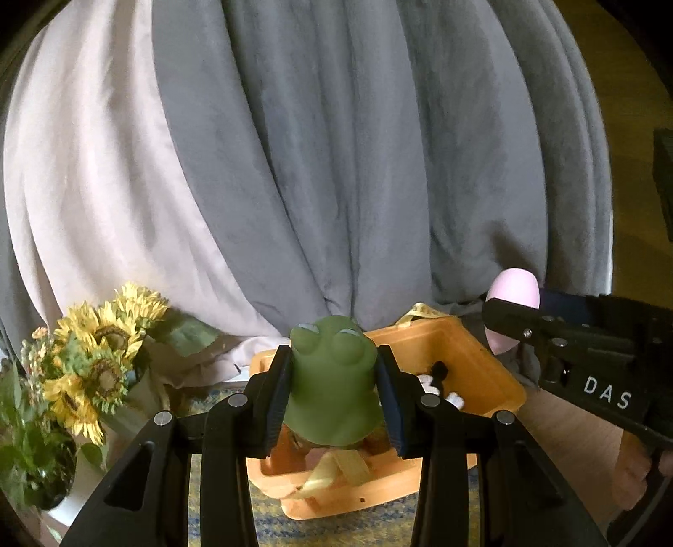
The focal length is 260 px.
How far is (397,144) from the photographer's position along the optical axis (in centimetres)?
26.9

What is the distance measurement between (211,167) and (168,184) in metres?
0.114

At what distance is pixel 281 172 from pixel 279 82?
4.65 inches

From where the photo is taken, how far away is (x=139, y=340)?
24.3 centimetres

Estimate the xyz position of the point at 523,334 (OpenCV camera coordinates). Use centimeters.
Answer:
(9.3, 2.4, 10.0)

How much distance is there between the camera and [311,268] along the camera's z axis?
0.370 m

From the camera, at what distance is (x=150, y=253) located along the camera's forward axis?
0.311 metres

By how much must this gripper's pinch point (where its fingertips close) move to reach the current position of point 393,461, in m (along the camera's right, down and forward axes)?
(0.050, 0.112, 0.046)

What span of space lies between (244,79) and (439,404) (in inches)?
14.26

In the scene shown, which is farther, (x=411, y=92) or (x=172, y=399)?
(x=172, y=399)

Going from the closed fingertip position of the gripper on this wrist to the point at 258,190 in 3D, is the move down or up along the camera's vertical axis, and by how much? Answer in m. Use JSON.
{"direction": "up", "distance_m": 0.148}

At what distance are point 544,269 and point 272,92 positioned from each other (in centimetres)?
46.2

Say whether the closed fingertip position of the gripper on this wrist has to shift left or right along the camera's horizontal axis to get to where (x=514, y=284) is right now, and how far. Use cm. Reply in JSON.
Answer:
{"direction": "right", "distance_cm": 10.4}

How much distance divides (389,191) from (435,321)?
0.191 m

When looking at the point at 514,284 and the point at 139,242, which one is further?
the point at 139,242

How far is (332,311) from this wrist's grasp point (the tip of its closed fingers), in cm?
28.8

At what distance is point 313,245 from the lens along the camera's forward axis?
1.147 ft

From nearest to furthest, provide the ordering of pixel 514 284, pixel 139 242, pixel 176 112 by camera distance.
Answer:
1. pixel 514 284
2. pixel 176 112
3. pixel 139 242

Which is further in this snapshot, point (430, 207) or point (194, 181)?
point (430, 207)

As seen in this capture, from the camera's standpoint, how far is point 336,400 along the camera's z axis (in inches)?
3.76

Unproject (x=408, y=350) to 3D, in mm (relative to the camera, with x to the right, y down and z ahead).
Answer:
(107, 92, 353)

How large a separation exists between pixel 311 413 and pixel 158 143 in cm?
42.0

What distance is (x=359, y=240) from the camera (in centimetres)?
35.3

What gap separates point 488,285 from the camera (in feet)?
1.347

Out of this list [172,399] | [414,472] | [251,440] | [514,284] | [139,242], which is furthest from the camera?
[172,399]

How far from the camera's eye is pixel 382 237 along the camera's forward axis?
33.2cm

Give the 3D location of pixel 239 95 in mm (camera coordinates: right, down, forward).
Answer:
(-108, -218, 222)
